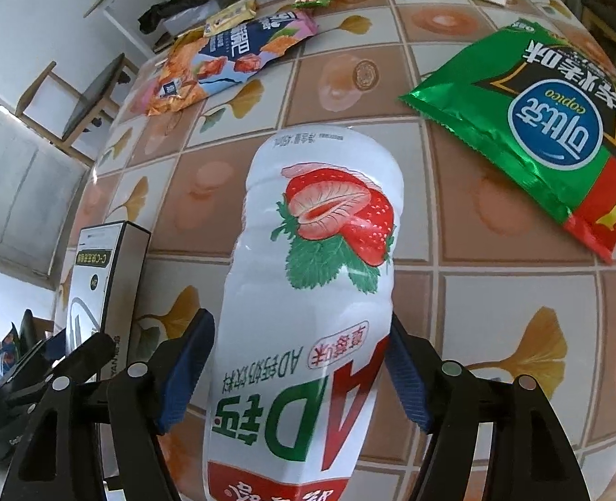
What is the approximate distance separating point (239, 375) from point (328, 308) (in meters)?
0.034

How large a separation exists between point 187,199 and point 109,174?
17.1 cm

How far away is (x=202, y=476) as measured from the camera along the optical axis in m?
0.119

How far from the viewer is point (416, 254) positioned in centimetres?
12.7

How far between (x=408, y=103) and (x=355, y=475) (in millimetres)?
209

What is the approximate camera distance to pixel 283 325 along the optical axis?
0.077 m

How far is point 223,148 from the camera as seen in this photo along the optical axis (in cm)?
19.9

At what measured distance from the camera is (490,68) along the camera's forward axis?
120mm

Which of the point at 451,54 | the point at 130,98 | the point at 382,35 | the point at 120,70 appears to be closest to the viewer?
the point at 451,54

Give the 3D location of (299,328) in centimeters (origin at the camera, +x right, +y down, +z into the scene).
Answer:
(-0.2, 2.1, 7.6)

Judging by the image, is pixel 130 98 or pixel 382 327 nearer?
pixel 382 327

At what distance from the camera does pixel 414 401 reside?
6.9cm

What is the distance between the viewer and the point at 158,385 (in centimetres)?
6.6

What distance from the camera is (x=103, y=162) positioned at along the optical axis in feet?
0.939

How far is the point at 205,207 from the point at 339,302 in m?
0.139

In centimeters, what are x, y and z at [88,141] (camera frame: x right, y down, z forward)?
(-99.7, -49.7, 92.4)

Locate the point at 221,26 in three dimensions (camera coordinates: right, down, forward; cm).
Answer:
(-11.6, -31.1, 28.6)

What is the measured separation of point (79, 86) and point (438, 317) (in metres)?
1.646

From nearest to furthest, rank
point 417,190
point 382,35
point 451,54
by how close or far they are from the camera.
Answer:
point 417,190 < point 451,54 < point 382,35

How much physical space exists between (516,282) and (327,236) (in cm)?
9.7

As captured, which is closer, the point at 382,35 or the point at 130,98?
the point at 382,35

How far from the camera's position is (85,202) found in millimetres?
270
